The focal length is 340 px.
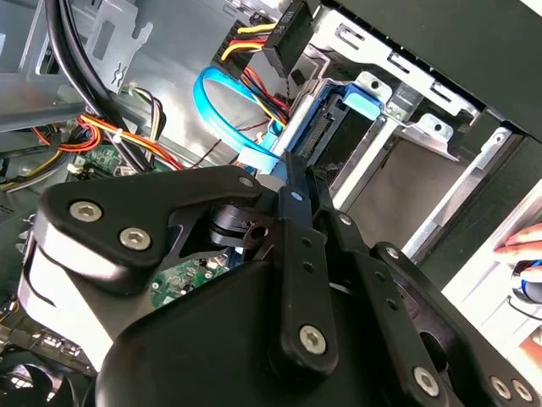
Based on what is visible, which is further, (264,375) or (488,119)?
(488,119)

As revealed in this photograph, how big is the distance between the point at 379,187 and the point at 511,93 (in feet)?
0.509

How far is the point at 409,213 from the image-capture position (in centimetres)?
21.6

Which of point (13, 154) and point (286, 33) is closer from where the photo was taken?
point (286, 33)

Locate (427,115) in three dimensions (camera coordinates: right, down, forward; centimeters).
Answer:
(7.2, -4.0, 15.3)

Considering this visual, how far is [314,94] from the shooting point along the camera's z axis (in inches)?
6.65

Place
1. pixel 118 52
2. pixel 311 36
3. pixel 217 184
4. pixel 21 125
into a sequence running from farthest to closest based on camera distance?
pixel 118 52 → pixel 21 125 → pixel 311 36 → pixel 217 184

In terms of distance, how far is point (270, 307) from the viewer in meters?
0.075

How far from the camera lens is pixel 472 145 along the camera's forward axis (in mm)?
146

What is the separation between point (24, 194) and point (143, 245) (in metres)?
0.327

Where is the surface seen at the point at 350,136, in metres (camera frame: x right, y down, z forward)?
(0.039, -0.032, 0.162)

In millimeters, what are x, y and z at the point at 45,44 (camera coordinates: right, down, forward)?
(-135, -94, 199)

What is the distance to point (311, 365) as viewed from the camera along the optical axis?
0.060 meters

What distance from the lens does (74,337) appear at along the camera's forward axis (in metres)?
0.072

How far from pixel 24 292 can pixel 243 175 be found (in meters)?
0.071

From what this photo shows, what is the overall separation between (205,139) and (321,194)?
212mm

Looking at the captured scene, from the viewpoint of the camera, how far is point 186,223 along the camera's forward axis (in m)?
0.096

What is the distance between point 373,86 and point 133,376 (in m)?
0.144

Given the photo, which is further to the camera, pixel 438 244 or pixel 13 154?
pixel 13 154

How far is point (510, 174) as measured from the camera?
5.74 inches

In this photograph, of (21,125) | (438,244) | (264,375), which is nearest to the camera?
(264,375)

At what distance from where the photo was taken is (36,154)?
0.310 meters

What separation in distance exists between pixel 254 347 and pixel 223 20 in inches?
11.35
